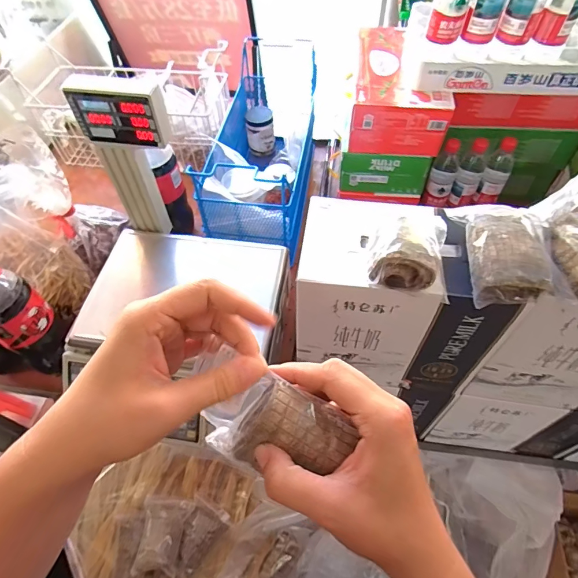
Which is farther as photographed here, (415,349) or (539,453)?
(539,453)

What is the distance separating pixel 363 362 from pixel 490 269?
0.206 m

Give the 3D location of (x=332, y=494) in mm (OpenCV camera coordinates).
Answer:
(24, 114, 220)

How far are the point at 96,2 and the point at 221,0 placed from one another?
41.1cm

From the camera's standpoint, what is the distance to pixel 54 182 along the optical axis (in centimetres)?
80.6

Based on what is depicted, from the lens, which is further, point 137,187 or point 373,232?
point 137,187

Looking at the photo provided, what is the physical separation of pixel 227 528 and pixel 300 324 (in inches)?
20.00

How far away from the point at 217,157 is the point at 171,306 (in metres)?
0.764

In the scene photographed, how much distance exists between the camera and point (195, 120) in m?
1.032

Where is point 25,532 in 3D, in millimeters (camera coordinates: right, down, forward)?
(-152, 140, 228)

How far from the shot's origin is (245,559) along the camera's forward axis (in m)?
0.744

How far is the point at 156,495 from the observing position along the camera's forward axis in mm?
768

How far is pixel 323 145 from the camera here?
120.9cm

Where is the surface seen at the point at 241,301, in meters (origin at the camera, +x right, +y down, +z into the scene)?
(-0.029, 0.008, 0.242)

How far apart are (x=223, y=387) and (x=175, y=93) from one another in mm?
1028

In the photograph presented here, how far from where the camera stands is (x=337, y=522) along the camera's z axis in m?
0.217

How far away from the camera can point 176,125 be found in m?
1.043

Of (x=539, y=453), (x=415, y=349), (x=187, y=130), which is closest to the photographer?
(x=415, y=349)

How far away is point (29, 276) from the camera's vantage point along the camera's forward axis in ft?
2.569

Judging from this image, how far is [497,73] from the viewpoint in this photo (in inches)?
30.35

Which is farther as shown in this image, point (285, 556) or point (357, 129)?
point (357, 129)

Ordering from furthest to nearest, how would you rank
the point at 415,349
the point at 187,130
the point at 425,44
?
1. the point at 187,130
2. the point at 425,44
3. the point at 415,349

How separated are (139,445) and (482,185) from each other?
3.252ft
